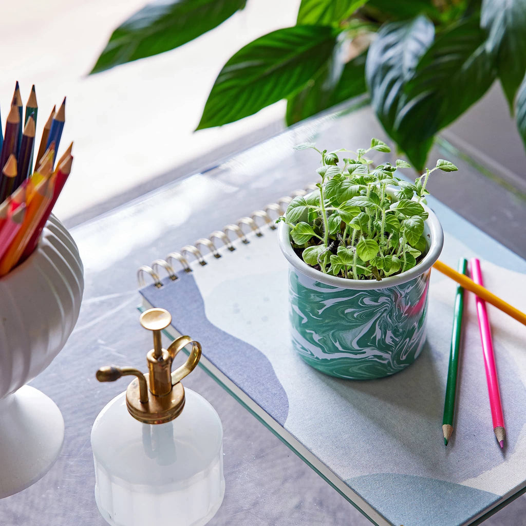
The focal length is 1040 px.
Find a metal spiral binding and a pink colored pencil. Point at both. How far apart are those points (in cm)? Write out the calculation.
Metal spiral binding: at (220, 237), depth ≈ 87.1 cm
Pink colored pencil: at (488, 357), depth ≈ 75.4 cm
Offset in the image plane ≈ 21.9 cm
Depth offset = 87.1 − 75.4 = 11.7 cm
Straight-line distance = √(offset in the image plane² + depth offset²) = √(21.9² + 11.7²) = 24.8 cm
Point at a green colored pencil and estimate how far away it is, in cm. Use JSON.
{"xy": [454, 358], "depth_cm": 75.5}
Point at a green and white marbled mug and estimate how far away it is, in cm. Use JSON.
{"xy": [359, 314], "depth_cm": 69.7}
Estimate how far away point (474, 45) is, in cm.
97.5
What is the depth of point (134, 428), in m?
0.665
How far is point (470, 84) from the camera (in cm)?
96.8
